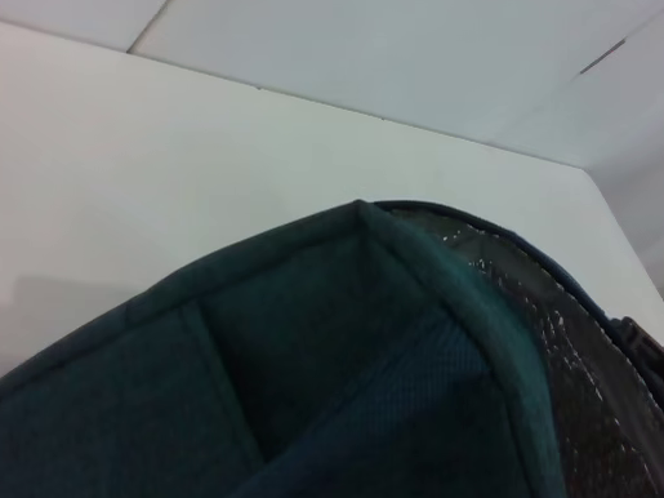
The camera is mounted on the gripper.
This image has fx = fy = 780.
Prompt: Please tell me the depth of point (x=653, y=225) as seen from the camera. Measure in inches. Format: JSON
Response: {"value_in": 48.2}

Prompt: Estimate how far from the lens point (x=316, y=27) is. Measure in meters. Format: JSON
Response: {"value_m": 0.484}

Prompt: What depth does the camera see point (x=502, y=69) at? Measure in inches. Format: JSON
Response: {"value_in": 24.1}

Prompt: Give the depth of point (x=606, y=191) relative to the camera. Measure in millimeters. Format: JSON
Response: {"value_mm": 986}

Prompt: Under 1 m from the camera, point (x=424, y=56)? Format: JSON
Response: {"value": true}

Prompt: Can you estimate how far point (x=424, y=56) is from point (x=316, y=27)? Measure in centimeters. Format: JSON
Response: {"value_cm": 10.4}

